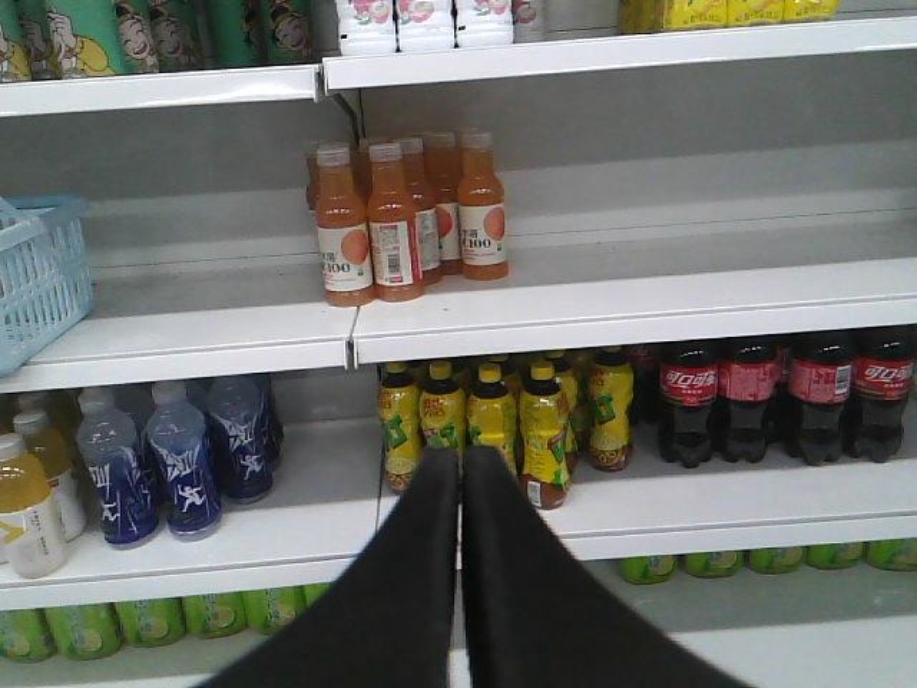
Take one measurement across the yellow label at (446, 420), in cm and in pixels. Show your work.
Physical span ~ 6.1 cm
Edges: (420, 422), (464, 420)
Span in pixels = sqrt((464 - 420)**2 + (422 - 420)**2) = 44 px
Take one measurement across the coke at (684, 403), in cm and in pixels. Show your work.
Physical span ~ 6.6 cm
Edges: (663, 403), (711, 404)
Span in pixels = sqrt((711 - 663)**2 + (404 - 403)**2) = 48 px
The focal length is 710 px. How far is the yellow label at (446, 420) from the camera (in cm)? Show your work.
Distance = focal length * physical span / span in pixels = 710 * 6.1 / 44 = 98.4 cm
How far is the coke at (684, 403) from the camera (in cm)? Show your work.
Distance = focal length * physical span / span in pixels = 710 * 6.6 / 48 = 97.6 cm
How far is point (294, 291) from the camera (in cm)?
98.8
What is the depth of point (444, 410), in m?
0.948
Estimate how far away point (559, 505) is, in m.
0.972
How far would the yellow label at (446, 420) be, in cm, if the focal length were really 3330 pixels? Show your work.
Distance = focal length * physical span / span in pixels = 3330 * 6.1 / 44 = 461.7 cm
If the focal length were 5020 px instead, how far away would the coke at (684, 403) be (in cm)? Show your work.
Distance = focal length * physical span / span in pixels = 5020 * 6.6 / 48 = 690.2 cm
